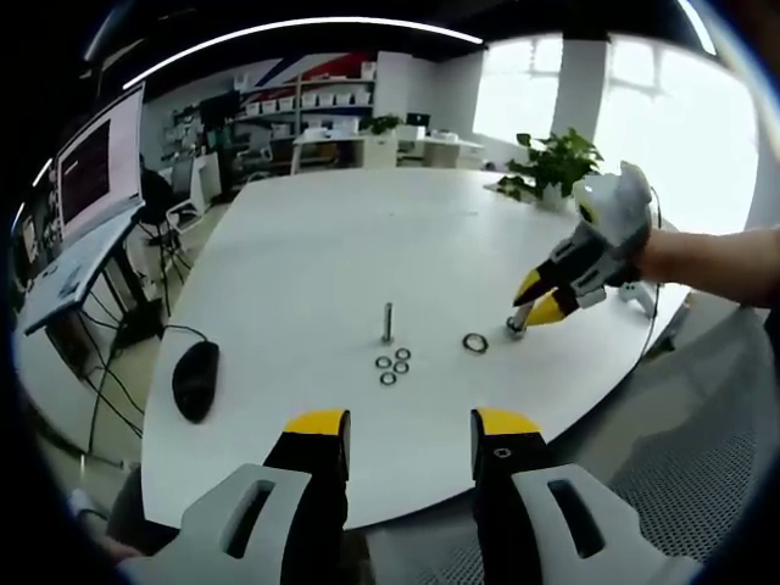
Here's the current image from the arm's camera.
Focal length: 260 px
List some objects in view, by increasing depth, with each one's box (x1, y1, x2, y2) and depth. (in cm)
white desk: [143, 168, 650, 528]; 39.7 cm
green potted plant: [497, 128, 603, 208]; 75.0 cm
white desk: [290, 134, 484, 174]; 263.6 cm
green potted plant: [366, 115, 402, 135]; 284.3 cm

